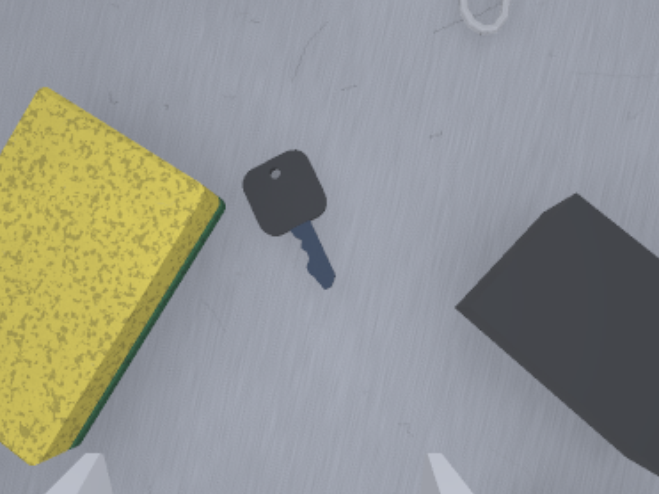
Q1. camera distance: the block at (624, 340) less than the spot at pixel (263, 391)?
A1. Yes.

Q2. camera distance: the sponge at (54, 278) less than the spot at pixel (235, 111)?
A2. Yes.

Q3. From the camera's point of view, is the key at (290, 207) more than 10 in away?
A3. No.

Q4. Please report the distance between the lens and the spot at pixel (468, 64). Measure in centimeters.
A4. Somewhere near 17.0 cm.

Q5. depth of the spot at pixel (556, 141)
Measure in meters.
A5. 0.163 m, roughly.

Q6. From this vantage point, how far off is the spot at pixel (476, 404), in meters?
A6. Roughly 0.153 m.

